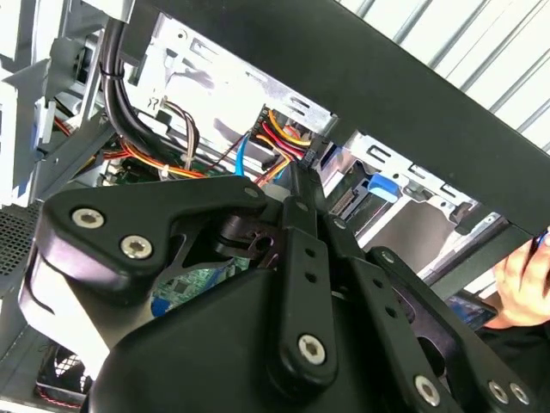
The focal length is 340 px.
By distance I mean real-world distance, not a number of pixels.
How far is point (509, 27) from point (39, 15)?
0.332m

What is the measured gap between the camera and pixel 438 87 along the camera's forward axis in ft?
0.458

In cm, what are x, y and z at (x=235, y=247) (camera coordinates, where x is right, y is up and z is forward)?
(-1.2, -1.4, 11.0)

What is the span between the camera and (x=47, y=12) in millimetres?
134

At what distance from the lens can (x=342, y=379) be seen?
0.229 feet

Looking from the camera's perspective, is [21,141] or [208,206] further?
[21,141]

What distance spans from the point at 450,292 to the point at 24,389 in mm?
396

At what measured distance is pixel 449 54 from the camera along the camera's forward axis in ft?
0.960

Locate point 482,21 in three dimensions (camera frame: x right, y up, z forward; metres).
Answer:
(0.172, 0.151, 0.277)

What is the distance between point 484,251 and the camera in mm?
190

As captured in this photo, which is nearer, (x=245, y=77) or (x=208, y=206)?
(x=208, y=206)

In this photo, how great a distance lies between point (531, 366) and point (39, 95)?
73.9 cm

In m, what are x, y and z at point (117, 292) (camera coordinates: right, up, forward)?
(-0.031, -0.017, 0.067)

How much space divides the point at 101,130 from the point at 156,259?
0.793 feet

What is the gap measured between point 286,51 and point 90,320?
0.115 metres

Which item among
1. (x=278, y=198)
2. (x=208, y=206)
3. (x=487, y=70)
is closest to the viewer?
(x=208, y=206)

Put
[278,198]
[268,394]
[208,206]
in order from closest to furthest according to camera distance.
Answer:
1. [268,394]
2. [208,206]
3. [278,198]

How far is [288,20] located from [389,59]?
43 mm

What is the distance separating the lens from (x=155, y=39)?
5.33 inches

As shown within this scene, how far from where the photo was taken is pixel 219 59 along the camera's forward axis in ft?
0.453

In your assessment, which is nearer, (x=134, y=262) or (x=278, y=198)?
(x=134, y=262)

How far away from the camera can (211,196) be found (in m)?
0.100

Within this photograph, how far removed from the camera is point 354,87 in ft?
0.462
